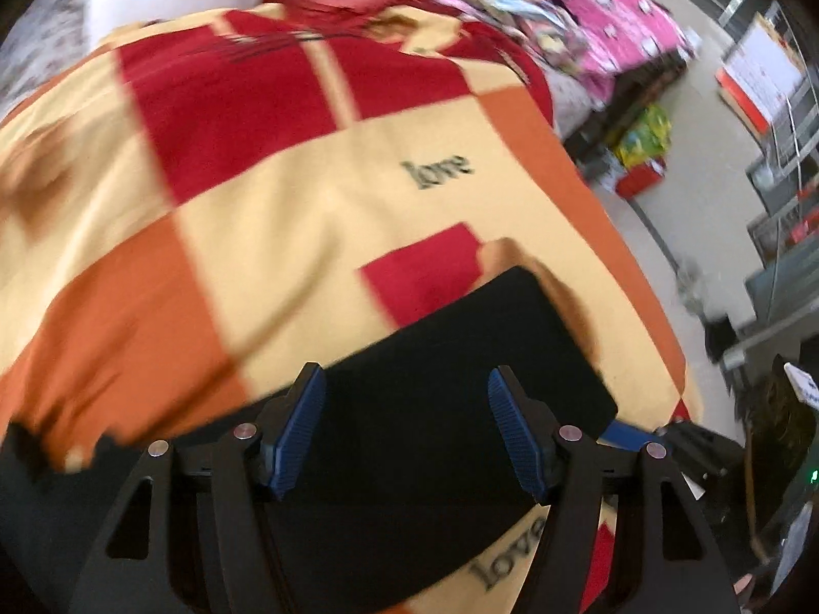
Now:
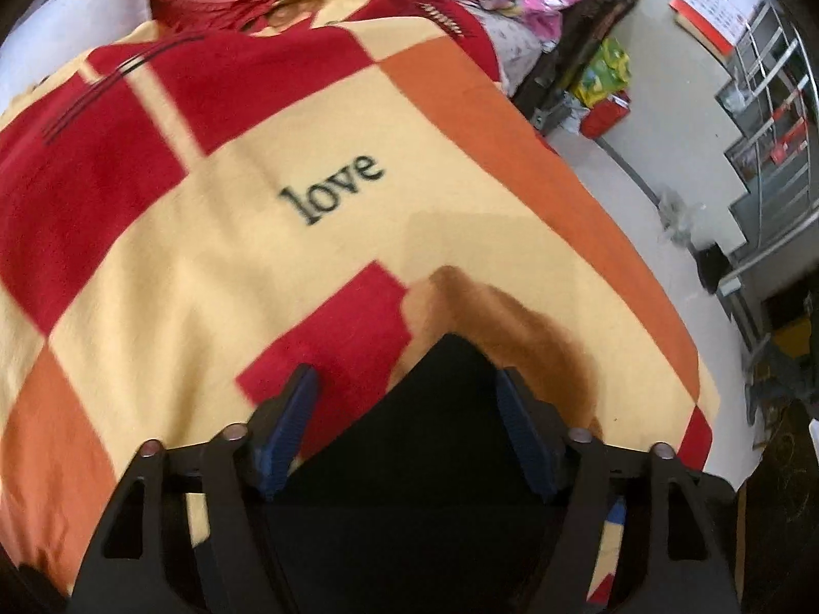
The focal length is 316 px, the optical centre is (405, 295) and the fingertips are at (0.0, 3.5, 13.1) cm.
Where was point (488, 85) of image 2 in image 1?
[548, 130]
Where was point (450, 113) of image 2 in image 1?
[521, 143]
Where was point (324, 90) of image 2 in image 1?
[440, 103]
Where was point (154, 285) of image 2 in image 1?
[299, 193]
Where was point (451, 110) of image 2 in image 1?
[522, 141]
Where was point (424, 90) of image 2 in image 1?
[505, 122]
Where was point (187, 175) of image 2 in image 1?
[341, 130]
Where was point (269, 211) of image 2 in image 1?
[394, 172]
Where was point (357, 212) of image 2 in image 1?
[453, 190]
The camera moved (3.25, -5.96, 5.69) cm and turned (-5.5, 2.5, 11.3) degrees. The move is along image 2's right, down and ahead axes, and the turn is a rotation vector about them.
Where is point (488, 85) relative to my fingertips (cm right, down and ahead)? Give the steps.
Match in image 1: (548, 130)
Lens distortion: too large to triangulate
Estimated depth ≈ 20.1 cm
Right of the camera ≈ 6.5 cm
Down from the camera ≈ -16.4 cm
From the fingertips = (right, down, depth) - fingertips = (6.5, -16.4, 20.1) - (0.0, 3.5, 13.1) = (6.5, -19.9, 7.0) cm
If I closed now, would that point be between the fingertips? no
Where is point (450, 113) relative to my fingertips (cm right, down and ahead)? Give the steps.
Match in image 1: (521, 143)
Lens distortion: too large to triangulate
Estimated depth ≈ 18.3 cm
Right of the camera ≈ 3.0 cm
Down from the camera ≈ -12.1 cm
From the fingertips = (right, down, depth) - fingertips = (3.0, -12.1, 18.3) - (0.0, 3.5, 13.1) = (3.0, -15.6, 5.2) cm
If I closed now, would that point be between the fingertips? no
